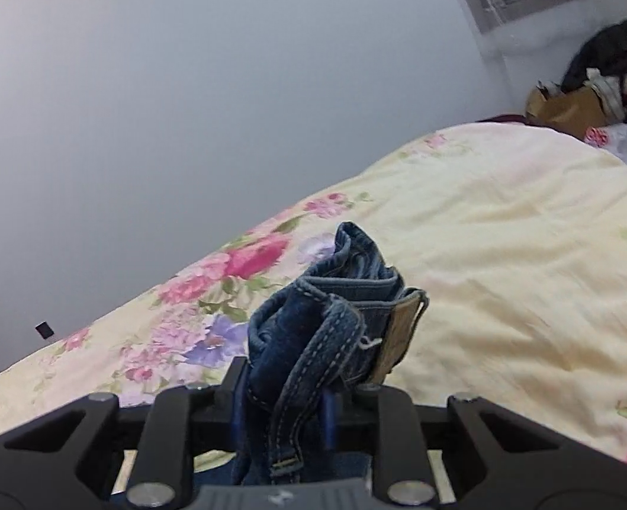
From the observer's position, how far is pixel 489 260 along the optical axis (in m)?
0.438

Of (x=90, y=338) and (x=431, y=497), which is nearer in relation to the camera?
(x=431, y=497)

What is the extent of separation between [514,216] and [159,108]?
1527mm

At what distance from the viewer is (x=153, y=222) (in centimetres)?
179.8

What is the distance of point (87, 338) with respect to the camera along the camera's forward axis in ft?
2.539

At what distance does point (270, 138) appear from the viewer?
1744 mm

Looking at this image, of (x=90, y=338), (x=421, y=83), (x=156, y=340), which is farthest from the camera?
(x=421, y=83)

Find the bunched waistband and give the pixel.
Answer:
(330, 324)

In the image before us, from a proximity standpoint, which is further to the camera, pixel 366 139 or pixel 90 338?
pixel 366 139

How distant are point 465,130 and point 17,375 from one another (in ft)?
3.391

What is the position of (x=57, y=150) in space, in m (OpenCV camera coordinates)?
(-1.077, -0.451, 1.614)

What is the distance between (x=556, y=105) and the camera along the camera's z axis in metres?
1.585

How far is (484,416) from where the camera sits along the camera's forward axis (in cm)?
8.2

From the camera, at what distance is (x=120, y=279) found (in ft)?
6.163

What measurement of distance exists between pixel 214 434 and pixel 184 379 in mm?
469

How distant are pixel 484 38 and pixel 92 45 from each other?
5.518ft

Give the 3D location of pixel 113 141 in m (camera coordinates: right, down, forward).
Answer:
(-0.812, -0.471, 1.642)

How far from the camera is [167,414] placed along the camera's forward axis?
8.0 centimetres
